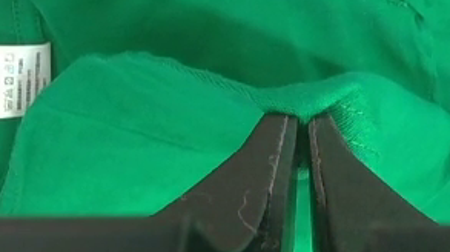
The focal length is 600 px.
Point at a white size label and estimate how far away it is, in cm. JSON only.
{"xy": [6, 76], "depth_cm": 24.1}
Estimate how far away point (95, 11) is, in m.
0.247
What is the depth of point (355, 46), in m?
0.294
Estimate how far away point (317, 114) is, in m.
0.135
